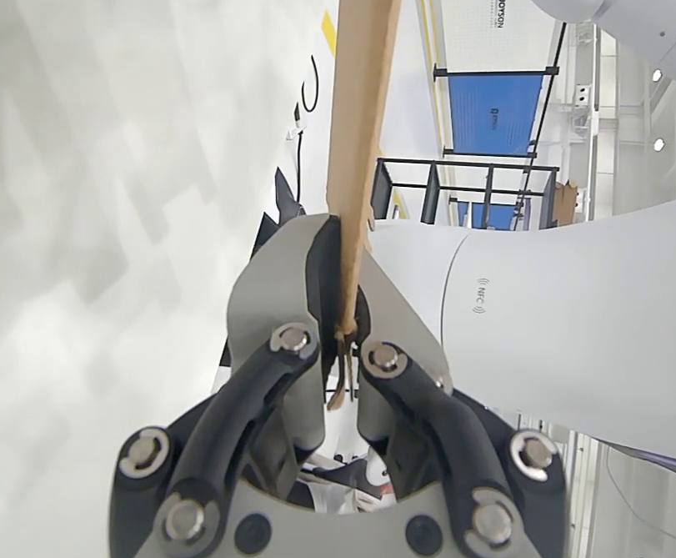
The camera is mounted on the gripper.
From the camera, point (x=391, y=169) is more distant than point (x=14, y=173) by 106.3 inches.
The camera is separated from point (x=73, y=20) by 6.9 inches.
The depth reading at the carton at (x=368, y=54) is 3.3 inches.
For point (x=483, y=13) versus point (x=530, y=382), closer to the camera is point (x=530, y=382).
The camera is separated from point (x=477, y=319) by 16.4 inches.
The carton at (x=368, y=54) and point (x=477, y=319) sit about 14.7 inches from each other.
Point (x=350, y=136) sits 4.2 inches from the camera.
